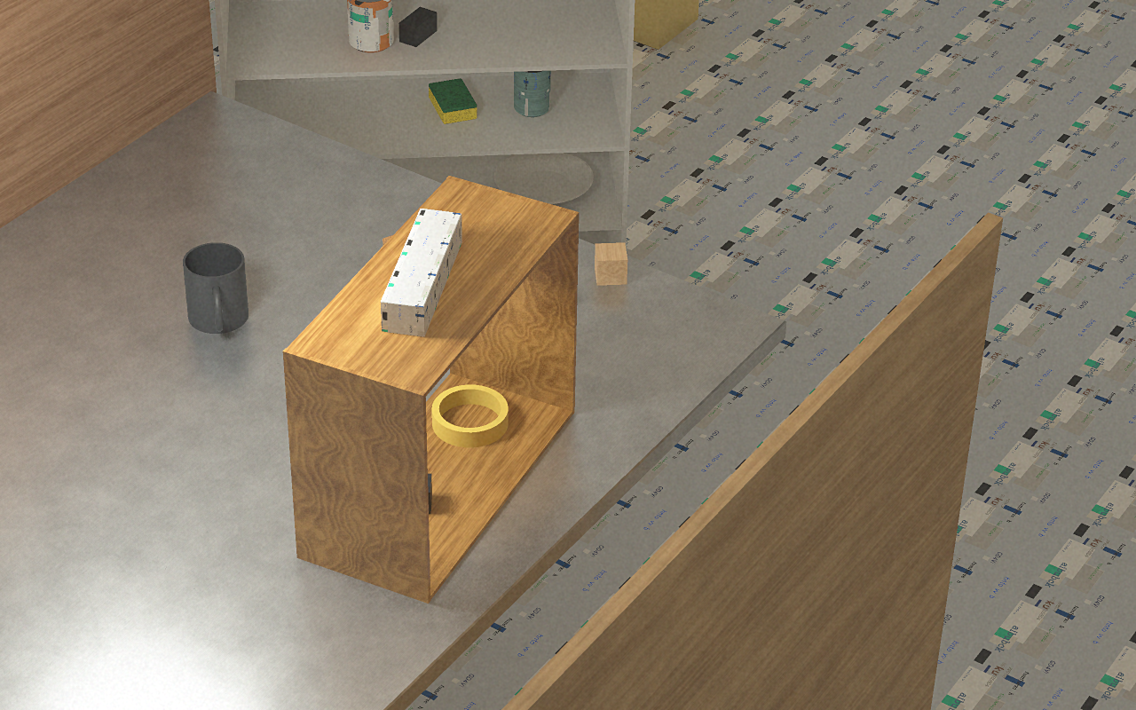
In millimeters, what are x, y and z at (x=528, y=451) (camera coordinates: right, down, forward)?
(-48, 117, 3034)

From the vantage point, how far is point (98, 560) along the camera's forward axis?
2876 millimetres

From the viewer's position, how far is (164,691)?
2710 millimetres

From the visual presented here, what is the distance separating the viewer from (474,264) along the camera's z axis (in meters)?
2.83

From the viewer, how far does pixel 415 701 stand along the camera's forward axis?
3614mm

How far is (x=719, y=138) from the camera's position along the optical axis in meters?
4.83

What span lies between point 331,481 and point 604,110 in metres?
1.63

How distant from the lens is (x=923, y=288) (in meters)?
2.87

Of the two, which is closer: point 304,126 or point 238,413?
point 238,413

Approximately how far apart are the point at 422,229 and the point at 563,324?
0.28 meters

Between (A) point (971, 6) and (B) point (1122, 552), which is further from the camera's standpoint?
(A) point (971, 6)

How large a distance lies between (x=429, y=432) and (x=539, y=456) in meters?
0.14

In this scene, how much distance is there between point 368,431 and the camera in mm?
2711

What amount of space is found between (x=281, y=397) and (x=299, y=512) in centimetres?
31.4

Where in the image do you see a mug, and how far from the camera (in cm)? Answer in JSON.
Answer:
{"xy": [216, 287], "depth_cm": 316.8}

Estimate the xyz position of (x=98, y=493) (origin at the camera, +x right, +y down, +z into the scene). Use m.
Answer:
(-0.559, 0.164, 2.970)

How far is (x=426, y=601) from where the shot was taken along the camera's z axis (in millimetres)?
2826

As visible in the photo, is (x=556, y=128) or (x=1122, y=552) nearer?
(x=1122, y=552)
